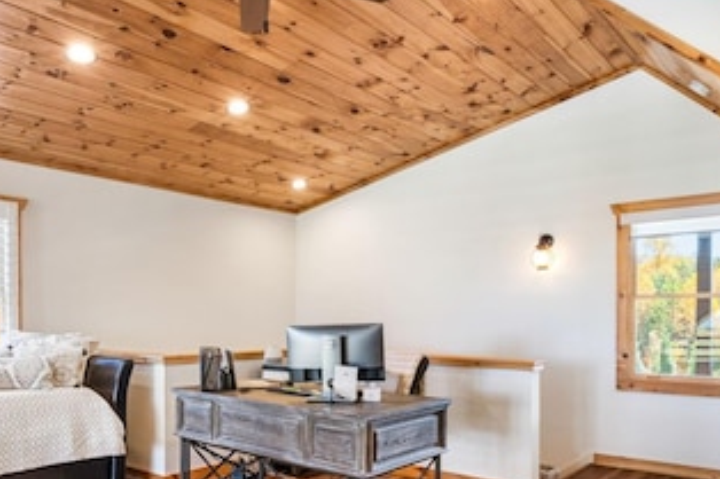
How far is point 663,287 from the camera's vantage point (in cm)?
513

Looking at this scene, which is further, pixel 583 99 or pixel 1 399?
pixel 583 99

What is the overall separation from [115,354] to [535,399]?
120 inches

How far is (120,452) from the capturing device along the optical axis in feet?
13.4

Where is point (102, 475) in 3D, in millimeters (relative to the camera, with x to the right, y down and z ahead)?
(-1706, 1571, 4035)

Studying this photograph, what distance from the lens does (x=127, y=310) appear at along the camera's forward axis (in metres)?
5.72

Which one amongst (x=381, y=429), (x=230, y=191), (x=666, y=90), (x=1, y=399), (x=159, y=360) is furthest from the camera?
(x=230, y=191)

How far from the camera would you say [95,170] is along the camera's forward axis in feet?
18.1

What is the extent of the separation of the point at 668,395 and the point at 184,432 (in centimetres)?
371

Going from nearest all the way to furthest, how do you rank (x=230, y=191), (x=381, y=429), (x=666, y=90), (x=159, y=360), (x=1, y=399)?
1. (x=381, y=429)
2. (x=1, y=399)
3. (x=159, y=360)
4. (x=666, y=90)
5. (x=230, y=191)

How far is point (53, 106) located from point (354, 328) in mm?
2618

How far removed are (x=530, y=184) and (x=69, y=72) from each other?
3788mm

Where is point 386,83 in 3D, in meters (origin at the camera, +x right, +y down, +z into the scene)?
(0.19, -1.11, 4.89)

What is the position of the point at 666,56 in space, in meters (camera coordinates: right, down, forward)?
(2.03, -1.18, 4.46)

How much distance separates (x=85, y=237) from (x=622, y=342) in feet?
15.0

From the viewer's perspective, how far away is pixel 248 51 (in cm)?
417

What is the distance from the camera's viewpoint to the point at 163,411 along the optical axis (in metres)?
4.38

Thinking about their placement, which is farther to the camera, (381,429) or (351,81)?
(351,81)

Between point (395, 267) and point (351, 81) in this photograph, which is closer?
point (351, 81)

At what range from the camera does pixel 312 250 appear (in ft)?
24.1

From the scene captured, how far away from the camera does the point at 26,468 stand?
368 centimetres

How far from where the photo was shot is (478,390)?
4.35 meters

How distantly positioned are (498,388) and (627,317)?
5.28 feet
